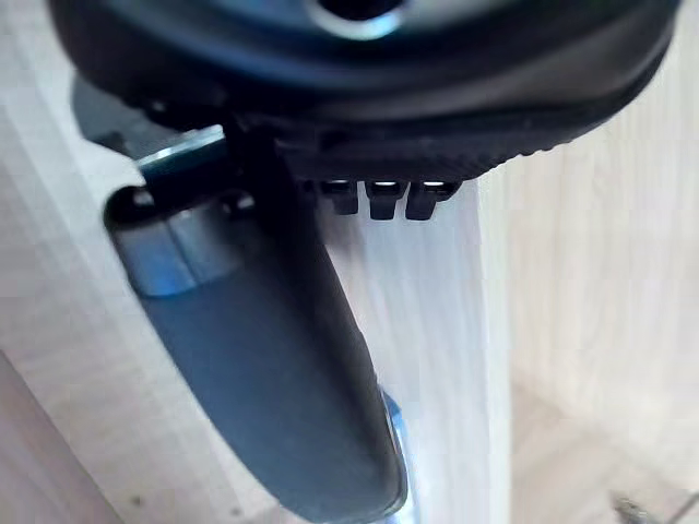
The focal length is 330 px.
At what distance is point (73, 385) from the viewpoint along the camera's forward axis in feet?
1.043

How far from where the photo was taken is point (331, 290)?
6.4 centimetres

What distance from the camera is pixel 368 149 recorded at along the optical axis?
0.227ft

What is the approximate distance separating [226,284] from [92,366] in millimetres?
371

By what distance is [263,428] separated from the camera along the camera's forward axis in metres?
0.066

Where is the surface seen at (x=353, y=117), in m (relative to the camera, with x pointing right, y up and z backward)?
(-0.001, 0.027, -0.060)

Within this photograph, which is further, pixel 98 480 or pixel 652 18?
pixel 98 480

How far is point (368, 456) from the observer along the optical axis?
0.075m

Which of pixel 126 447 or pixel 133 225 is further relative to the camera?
pixel 126 447

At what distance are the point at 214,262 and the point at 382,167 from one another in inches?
1.80

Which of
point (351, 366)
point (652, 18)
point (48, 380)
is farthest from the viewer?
point (48, 380)

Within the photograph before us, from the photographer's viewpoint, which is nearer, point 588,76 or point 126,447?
point 588,76

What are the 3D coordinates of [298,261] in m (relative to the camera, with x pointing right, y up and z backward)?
(-0.010, 0.000, -0.056)

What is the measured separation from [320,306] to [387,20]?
0.046m

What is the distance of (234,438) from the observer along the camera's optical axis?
0.068 meters

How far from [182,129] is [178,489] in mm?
488

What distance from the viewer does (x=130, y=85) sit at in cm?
5.1

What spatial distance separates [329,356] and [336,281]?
15mm

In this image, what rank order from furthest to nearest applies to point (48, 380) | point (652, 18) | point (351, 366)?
point (48, 380) → point (351, 366) → point (652, 18)

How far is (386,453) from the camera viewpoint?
0.079m

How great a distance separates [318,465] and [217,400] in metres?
0.026

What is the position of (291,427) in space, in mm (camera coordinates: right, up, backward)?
(-13, -33, -66)

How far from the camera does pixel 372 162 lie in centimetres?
7.5
